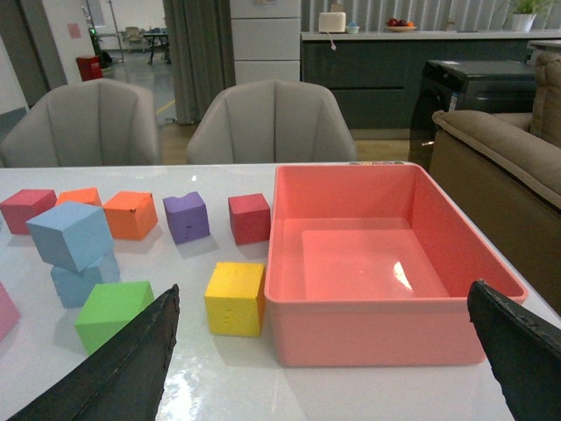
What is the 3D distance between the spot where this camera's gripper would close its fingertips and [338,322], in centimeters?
24.7

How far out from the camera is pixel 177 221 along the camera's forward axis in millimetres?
556

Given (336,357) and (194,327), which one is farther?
(194,327)

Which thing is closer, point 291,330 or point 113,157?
point 291,330

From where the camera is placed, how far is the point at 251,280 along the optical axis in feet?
1.320

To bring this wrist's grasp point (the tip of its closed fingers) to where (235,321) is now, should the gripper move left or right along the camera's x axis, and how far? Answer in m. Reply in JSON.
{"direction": "left", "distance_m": 0.060}

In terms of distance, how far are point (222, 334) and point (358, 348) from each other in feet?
0.523

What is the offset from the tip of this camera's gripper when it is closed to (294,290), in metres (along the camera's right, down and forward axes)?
(0.010, 0.082, 0.381)

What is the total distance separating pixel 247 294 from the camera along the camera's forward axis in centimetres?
38.2

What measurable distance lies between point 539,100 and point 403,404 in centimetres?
162.2

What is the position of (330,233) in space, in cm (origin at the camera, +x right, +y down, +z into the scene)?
(8.3, 3.3, 59.9)

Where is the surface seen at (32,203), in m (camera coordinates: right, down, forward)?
(-0.419, -0.018, 0.583)

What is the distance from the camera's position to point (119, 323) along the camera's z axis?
13.94 inches

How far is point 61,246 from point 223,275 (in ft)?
0.621

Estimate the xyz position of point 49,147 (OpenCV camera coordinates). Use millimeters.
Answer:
(-710, -205, 1059)

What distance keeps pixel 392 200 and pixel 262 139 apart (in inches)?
22.19

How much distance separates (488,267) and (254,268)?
0.261 meters

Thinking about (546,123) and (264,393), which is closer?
(264,393)

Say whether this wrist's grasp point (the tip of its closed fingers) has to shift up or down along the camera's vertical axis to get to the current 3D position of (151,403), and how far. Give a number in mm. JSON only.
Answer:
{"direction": "down", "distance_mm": 23}

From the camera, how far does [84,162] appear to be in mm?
1100

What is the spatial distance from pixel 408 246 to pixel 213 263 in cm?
31.1

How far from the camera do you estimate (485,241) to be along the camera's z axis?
39.4cm

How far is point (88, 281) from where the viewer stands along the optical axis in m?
0.441

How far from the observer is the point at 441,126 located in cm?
169.1

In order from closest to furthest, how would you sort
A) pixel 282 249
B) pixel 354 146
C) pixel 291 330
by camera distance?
pixel 291 330
pixel 282 249
pixel 354 146

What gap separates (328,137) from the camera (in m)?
1.006

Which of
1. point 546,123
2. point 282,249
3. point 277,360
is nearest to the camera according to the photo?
point 277,360
